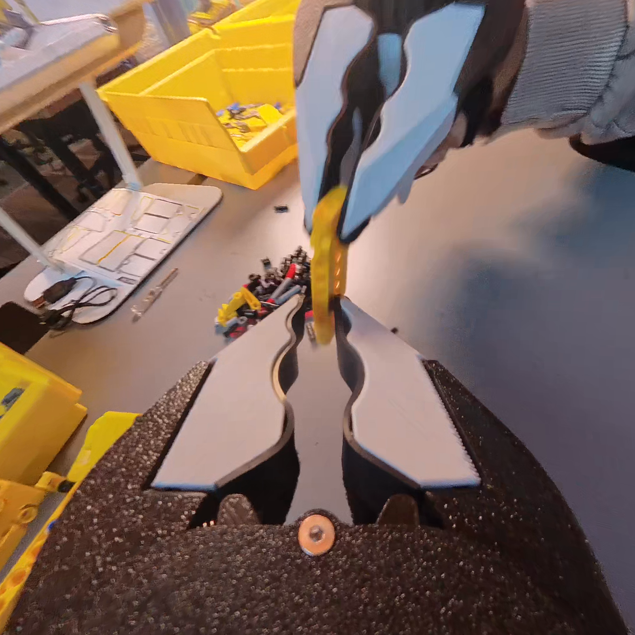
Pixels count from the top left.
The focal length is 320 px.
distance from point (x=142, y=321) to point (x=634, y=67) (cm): 40.3
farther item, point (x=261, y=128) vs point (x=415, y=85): point (x=261, y=128)
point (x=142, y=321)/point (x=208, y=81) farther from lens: point (x=208, y=81)
